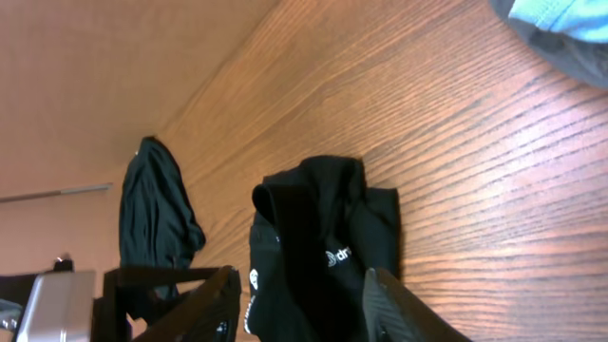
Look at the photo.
- Robot, how far are your fingertips from the dark fabric at pixel (326, 228)? Measure in centimetres. Roughly is fine. Just the number.
= 22
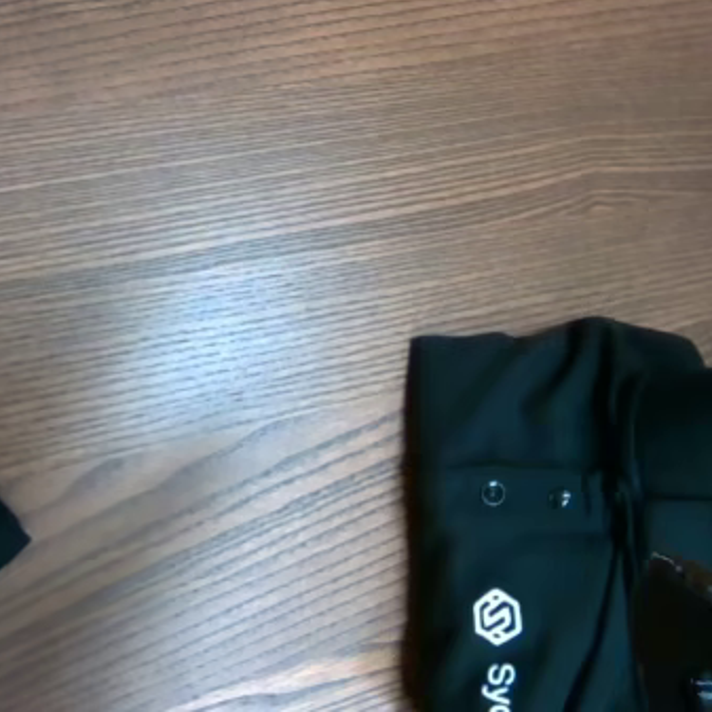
- Robot, how far are your fingertips from the dark fabric at pixel (636, 446)? Measure in centimetres. Roughly is fine. Just the number.
= 29
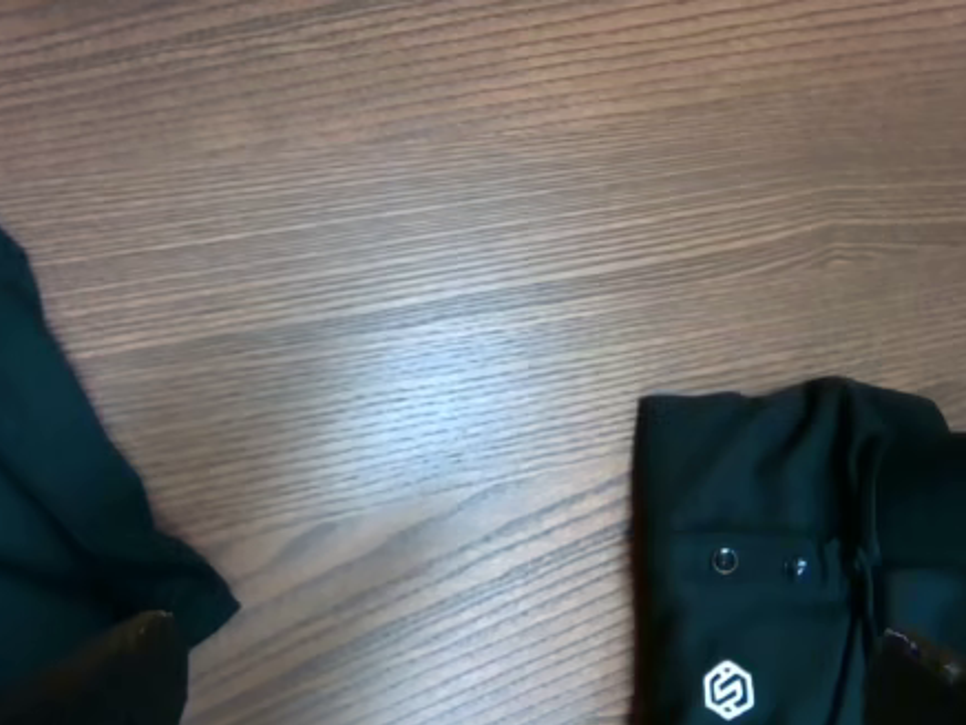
- Robot, how far are your fingertips from the dark fabric at pixel (825, 476)? Measure in centimetres. Roughly is fine. Just the number.
= 30
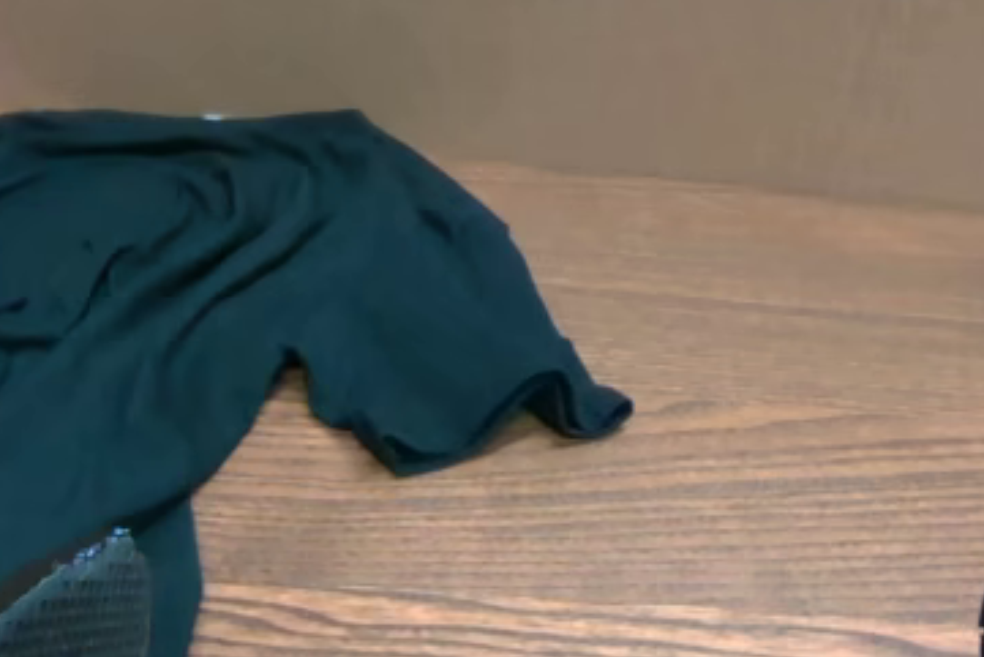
- Robot, how far are your fingertips from the dark fabric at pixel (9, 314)? Measure in centimetres. Roughly is fine. Just the number.
= 36
